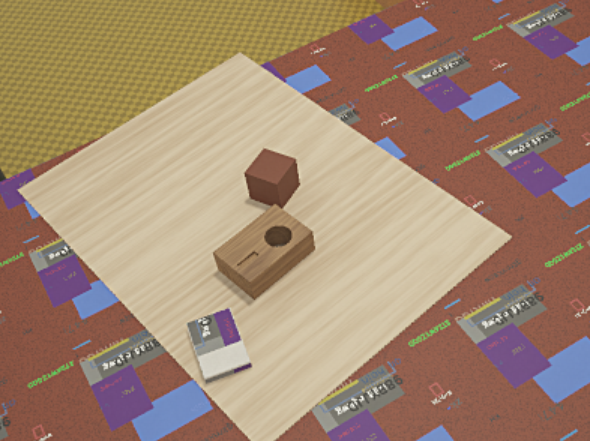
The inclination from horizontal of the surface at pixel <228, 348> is 0°.
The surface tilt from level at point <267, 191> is 90°.
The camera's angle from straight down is 41°.
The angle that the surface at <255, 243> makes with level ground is 1°.
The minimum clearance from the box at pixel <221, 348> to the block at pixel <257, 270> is 2.6 centimeters.
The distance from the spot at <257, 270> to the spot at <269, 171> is 12.3 centimeters.
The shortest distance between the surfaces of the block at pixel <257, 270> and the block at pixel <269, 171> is 1.7 centimeters.
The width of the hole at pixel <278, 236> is 2.8 centimeters.
